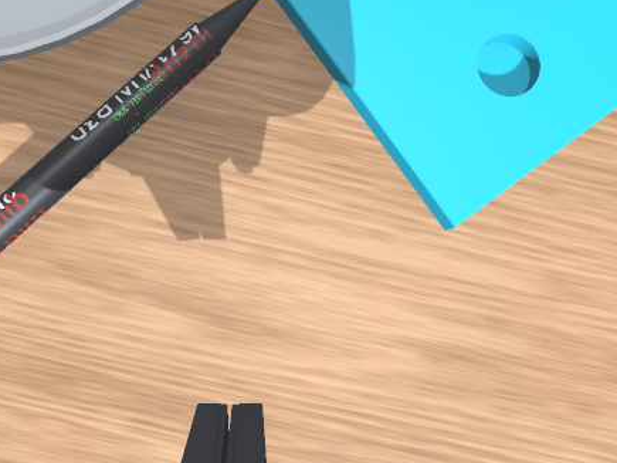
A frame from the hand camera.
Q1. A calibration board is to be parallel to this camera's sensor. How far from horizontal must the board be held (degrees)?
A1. 7

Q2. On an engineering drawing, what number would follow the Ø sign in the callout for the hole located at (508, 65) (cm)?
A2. 1.8

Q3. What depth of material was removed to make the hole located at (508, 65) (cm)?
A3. 0.7

